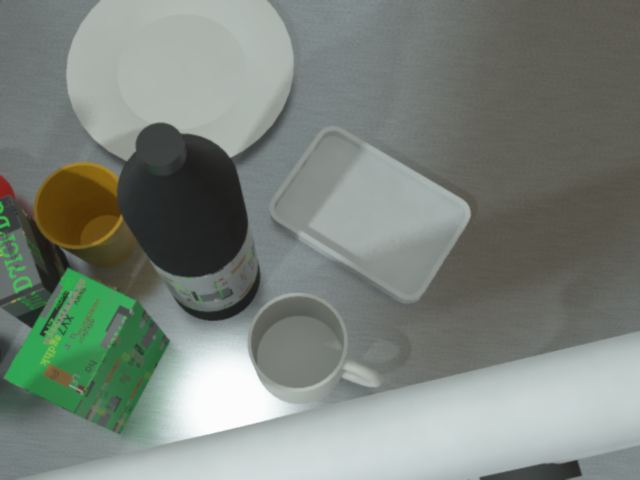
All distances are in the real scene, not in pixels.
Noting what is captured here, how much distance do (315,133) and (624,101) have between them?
322 millimetres

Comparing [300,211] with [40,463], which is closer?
[40,463]

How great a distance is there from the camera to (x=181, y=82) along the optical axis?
2.977ft

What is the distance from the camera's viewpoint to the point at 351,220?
2.828 feet

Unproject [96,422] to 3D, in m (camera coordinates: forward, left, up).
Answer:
(0.713, 0.182, -0.149)

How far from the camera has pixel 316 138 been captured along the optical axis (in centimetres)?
87.5

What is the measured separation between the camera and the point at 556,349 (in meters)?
0.83

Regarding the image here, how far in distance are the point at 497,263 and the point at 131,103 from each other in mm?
404

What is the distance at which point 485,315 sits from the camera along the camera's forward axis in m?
0.84

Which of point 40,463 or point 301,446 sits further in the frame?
point 40,463

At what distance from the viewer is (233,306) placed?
2.635ft

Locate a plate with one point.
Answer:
(180, 70)

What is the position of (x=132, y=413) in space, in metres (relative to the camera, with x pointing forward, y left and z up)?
(0.807, 0.173, -0.160)

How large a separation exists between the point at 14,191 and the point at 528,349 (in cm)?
52.6

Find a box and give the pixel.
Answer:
[26,264]

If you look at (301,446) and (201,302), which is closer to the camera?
(301,446)

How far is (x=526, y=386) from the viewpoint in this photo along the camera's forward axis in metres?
0.43

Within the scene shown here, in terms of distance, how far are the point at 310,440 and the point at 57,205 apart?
44.3 centimetres

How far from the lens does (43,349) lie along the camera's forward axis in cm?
66.5
